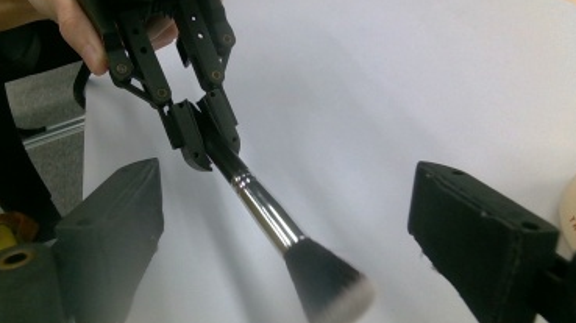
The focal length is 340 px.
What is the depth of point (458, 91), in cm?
28.6
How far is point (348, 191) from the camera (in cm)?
23.8
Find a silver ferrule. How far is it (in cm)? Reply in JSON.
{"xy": [284, 233], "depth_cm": 13.3}
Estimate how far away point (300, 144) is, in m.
0.270
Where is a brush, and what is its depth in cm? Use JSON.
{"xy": [333, 287], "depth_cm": 11.2}
